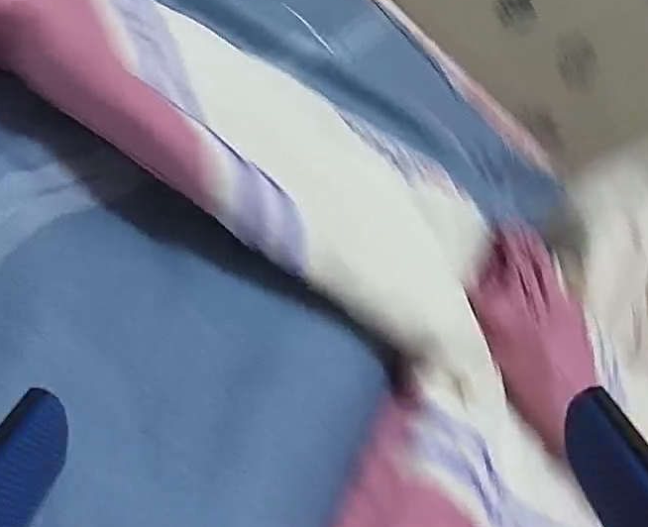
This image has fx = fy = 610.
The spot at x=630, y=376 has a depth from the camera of 20.9 in.
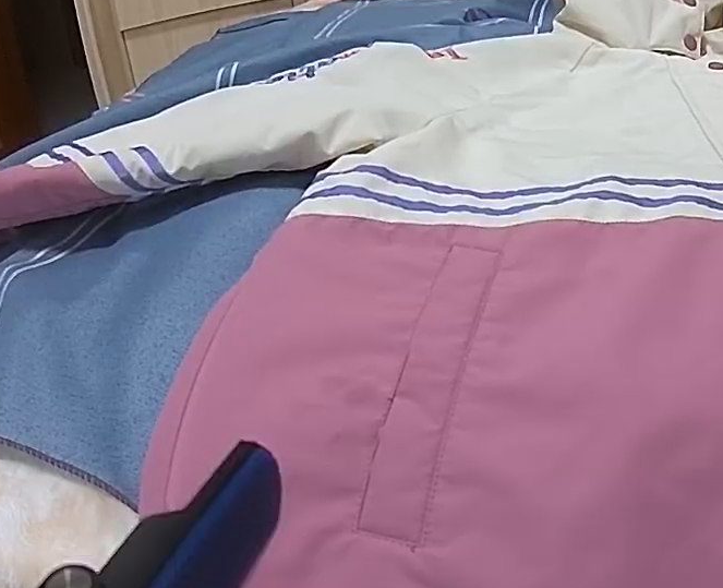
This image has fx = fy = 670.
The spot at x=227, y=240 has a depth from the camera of 14.2 in.
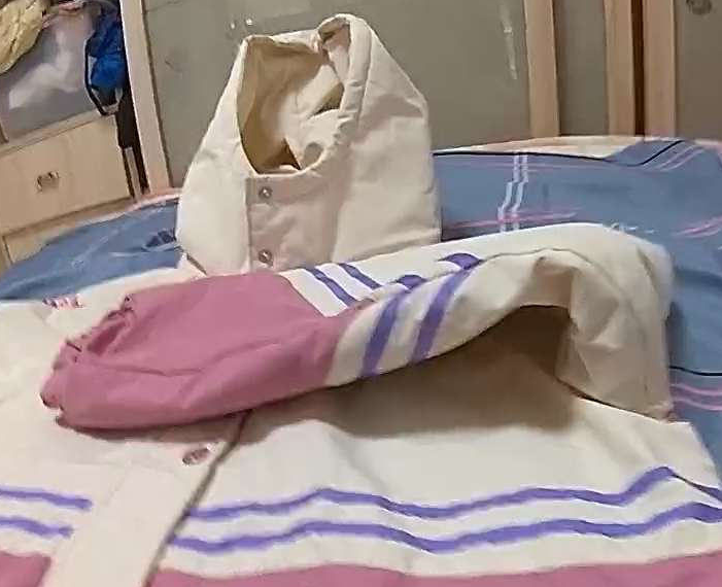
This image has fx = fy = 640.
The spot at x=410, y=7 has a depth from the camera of 42.4 in.
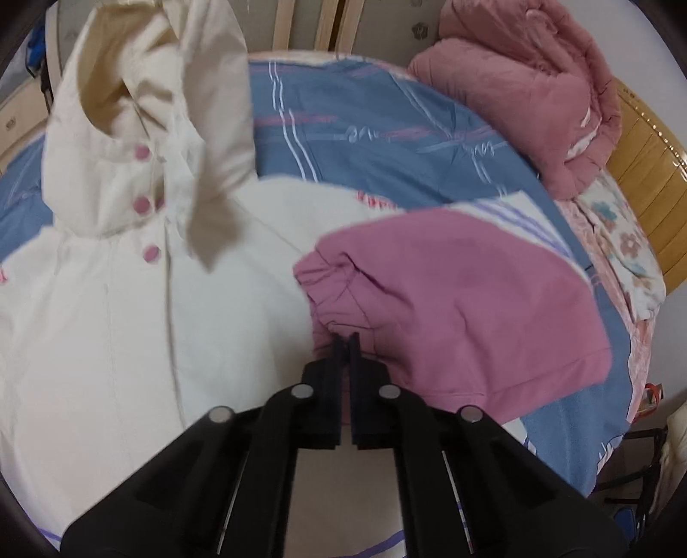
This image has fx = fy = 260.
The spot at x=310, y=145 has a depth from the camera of 11.4 in.
